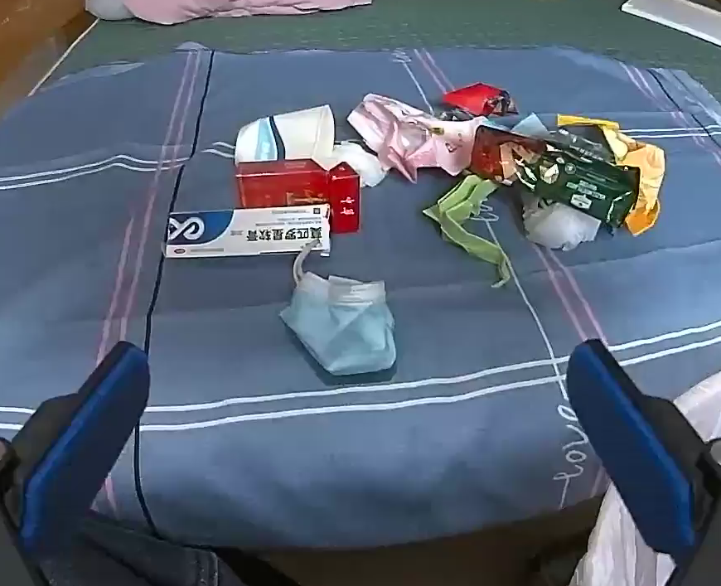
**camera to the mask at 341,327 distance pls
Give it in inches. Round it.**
13 in.

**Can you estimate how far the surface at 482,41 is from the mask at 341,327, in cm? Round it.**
68 cm.

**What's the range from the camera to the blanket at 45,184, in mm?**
477 mm.

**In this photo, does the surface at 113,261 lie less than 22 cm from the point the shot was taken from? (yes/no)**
No.

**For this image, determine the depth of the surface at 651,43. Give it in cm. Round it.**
84 cm.

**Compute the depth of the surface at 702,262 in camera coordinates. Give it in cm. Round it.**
41 cm.

